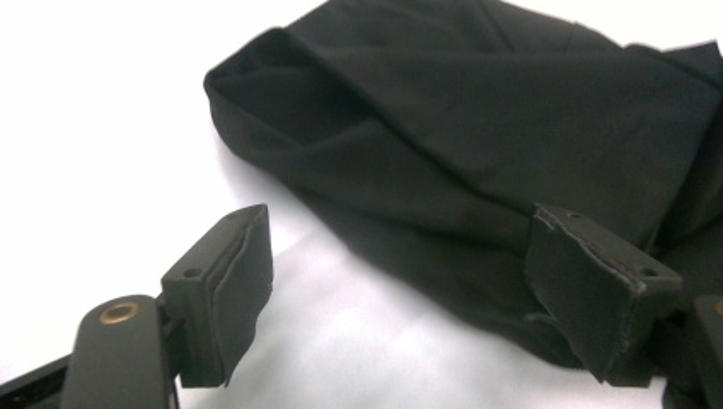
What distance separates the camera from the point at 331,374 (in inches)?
4.87

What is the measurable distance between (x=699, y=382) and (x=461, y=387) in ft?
0.266

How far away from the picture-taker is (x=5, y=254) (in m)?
0.121

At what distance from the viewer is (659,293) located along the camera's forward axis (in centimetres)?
6.5

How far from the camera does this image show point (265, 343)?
125mm

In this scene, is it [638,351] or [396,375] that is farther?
[396,375]

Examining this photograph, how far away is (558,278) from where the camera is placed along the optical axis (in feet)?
0.279

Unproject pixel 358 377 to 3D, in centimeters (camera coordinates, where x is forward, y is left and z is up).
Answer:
(12.5, 0.1, -5.8)

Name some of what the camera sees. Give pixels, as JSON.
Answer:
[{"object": "garment", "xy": [478, 128]}]

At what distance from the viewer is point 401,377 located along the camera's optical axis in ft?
0.417

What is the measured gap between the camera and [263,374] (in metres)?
0.120

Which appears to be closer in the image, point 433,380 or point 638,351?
point 638,351

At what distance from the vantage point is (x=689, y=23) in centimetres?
25.4

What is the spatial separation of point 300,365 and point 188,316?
0.067 m

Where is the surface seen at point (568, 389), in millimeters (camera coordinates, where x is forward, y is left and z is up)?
(118, -66, -59)

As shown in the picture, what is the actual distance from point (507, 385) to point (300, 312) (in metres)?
0.074
